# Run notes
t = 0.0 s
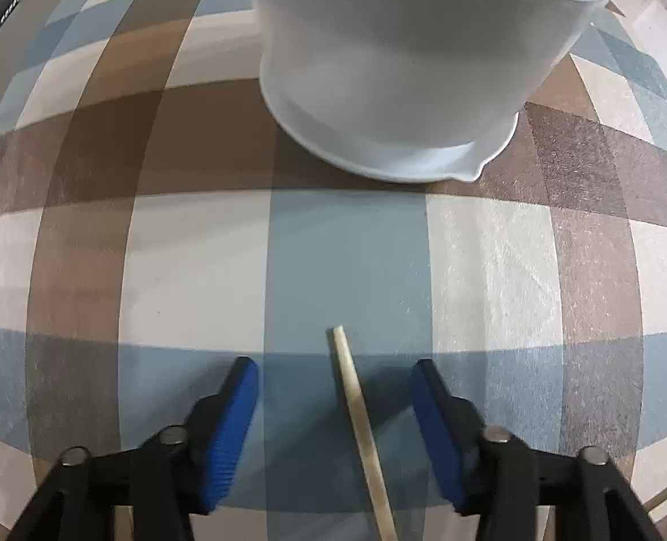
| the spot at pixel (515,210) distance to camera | 139 mm |
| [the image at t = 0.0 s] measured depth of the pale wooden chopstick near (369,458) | 114 mm |
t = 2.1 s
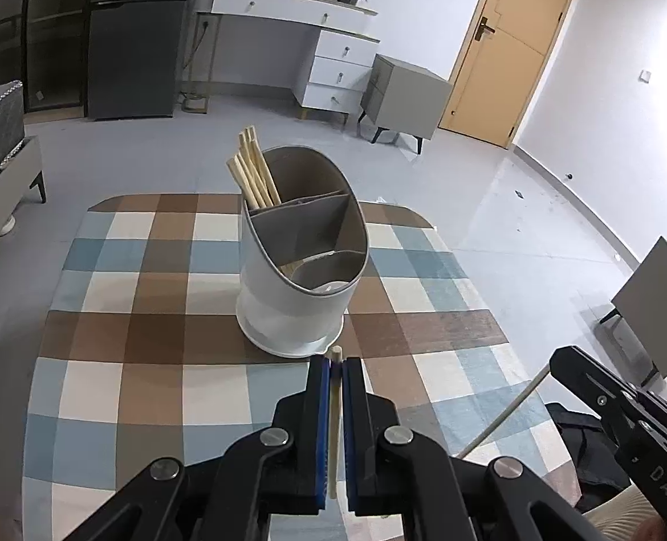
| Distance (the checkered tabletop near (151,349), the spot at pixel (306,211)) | 202 mm |
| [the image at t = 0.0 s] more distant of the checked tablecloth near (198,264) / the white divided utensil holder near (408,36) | the checked tablecloth |
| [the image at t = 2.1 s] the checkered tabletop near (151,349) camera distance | 309 mm |
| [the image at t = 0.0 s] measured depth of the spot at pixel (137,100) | 147 mm |
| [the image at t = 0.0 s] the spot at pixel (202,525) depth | 107 mm |
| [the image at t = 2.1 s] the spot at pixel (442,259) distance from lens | 552 mm |
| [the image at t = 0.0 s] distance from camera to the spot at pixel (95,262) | 128 mm |
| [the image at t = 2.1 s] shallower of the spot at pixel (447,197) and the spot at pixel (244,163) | the spot at pixel (244,163) |
